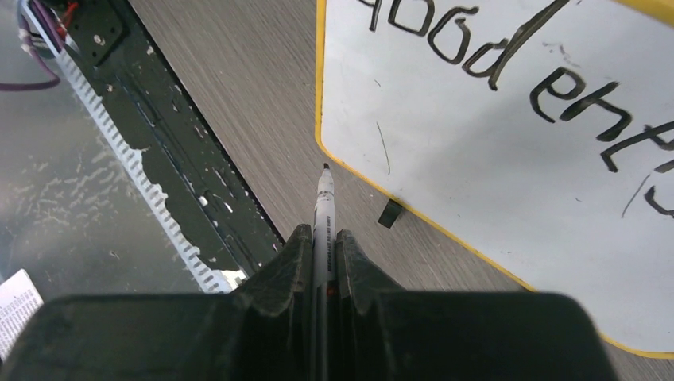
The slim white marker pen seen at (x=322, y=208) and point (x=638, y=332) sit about 9.6 inches from each other.
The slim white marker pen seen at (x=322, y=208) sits 6.1 inches from the camera.
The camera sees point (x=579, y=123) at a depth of 5.8 inches.
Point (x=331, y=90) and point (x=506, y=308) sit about 8.4 inches from each other.
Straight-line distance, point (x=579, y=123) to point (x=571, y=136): 0.3 inches.
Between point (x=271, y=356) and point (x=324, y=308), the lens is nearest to point (x=271, y=356).
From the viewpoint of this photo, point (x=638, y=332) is 9.2 inches away.
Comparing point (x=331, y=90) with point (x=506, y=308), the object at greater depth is point (x=331, y=90).
